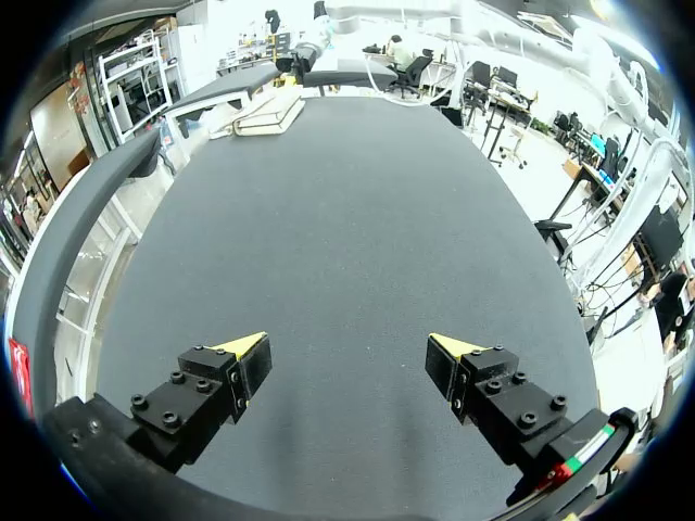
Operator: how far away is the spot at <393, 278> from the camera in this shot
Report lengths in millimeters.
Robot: 249mm.
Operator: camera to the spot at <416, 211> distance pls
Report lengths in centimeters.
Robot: Approximately 31.5cm.
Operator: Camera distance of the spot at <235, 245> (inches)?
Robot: It's about 10.7in away.
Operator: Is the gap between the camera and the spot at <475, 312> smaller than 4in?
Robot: nope
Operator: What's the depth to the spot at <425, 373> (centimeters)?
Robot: Maybe 18.8cm.
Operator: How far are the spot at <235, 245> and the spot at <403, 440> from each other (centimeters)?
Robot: roughly 28.8cm
